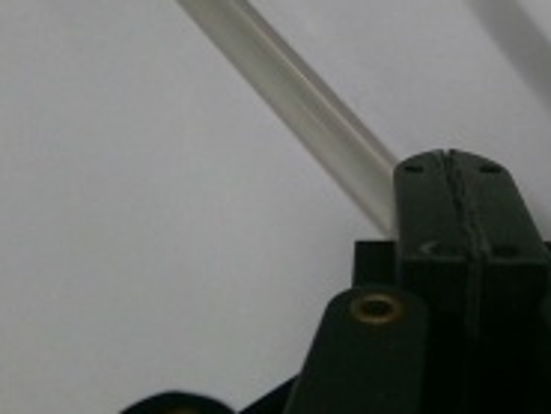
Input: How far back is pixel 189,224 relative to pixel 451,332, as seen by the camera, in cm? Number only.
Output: 5.6
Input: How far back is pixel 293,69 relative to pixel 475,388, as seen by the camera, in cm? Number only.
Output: 6.5
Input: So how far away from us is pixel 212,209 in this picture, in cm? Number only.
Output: 13.1
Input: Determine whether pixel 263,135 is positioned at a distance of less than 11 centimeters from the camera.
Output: No
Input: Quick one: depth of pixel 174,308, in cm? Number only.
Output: 12.2
